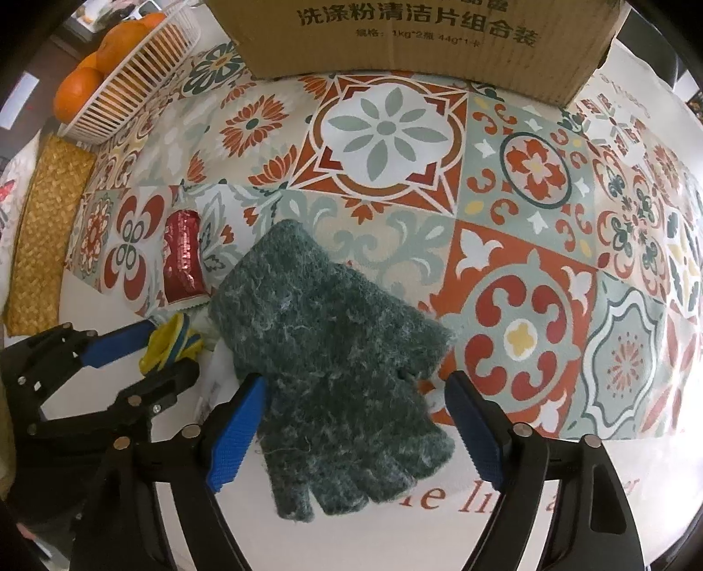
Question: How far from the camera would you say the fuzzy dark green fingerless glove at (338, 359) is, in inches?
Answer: 4.2 in from the camera.

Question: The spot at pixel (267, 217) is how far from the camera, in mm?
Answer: Estimated at 139 mm.

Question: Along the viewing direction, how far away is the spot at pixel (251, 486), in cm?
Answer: About 13.3 cm from the camera.

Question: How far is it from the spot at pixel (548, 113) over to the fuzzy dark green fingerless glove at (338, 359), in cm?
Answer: About 21.0 cm, straight-line.

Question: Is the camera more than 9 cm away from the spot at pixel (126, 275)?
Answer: yes

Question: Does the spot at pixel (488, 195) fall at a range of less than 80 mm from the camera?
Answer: no

